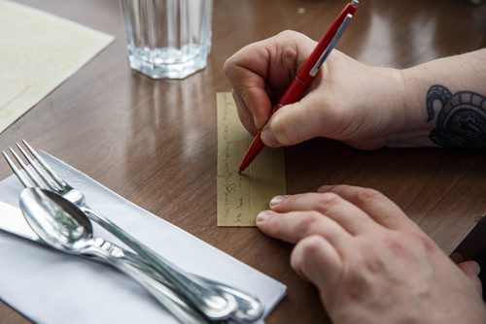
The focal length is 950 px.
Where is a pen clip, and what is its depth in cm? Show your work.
Position in the image: (330, 46)
Edge pixels: (311, 76), (351, 15)
Size in the image = sqrt((351 - 311)^2 + (76 - 15)^2) = 73 px
Actual size: about 4.6 cm
Depth = focal length * actual size / size in the image = 950 * 4.6 / 73 = 59.9 cm
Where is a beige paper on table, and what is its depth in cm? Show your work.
Position in the image: (252, 178)
Edge pixels: (228, 92), (254, 225)
Size in the image = sqrt((254 - 228)^2 + (225 - 92)^2) = 136 px
Actual size: about 8.8 cm
Depth = focal length * actual size / size in the image = 950 * 8.8 / 136 = 61.5 cm
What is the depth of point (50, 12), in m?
0.76
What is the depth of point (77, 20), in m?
0.75
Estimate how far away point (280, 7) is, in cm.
78.1
